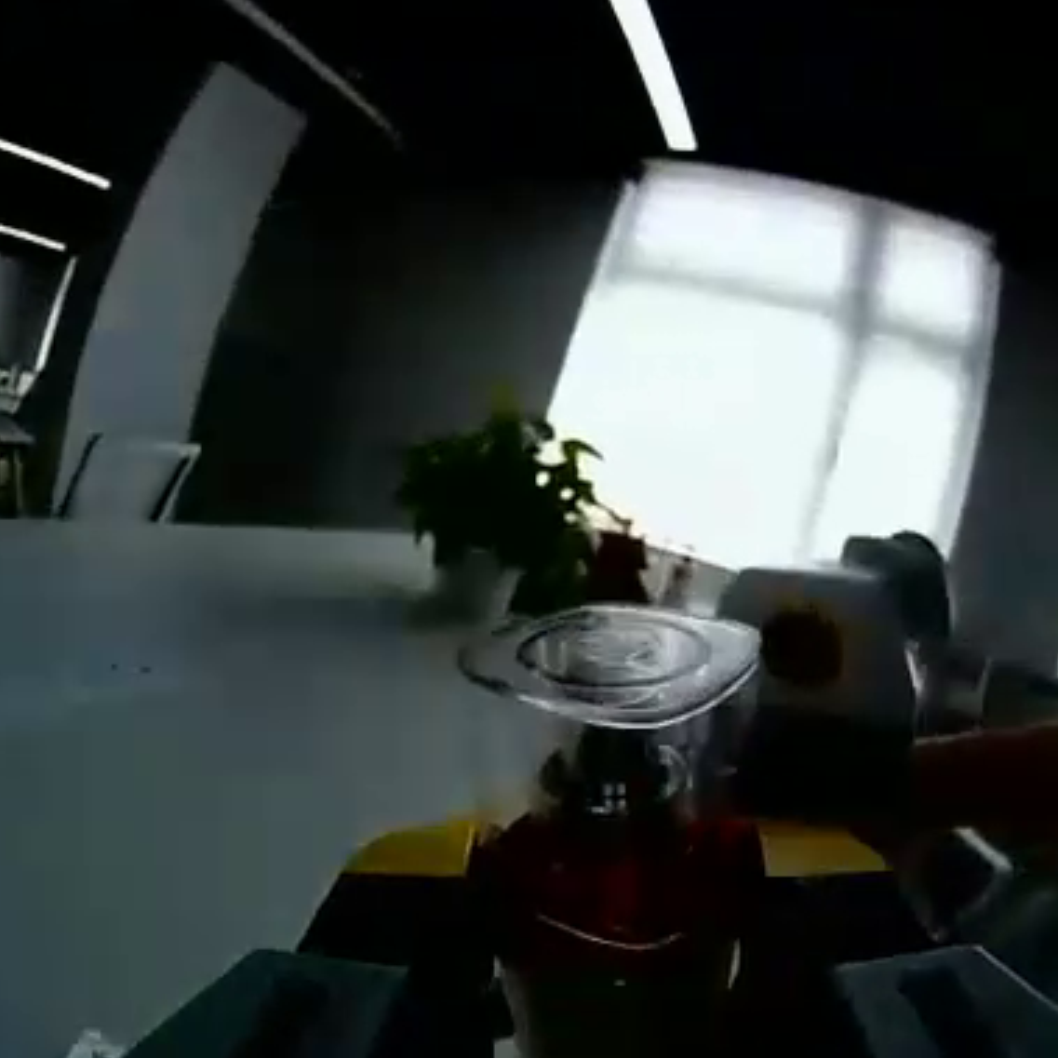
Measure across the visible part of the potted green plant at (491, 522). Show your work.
Physical size ≈ 27.5 cm
Endpoints: (434, 546), (589, 482)
Apparent size = sqrt((589 - 434)^2 + (546 - 482)^2) = 168 px
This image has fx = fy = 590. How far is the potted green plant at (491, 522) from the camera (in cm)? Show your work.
Distance = focal length * physical size / apparent size = 590 * 27.5 / 168 = 96.6 cm
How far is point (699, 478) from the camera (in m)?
2.245
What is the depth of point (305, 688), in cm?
50.6
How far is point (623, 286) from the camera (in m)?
2.303
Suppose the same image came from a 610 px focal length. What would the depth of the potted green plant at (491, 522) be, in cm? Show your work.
Distance = focal length * physical size / apparent size = 610 * 27.5 / 168 = 99.9 cm
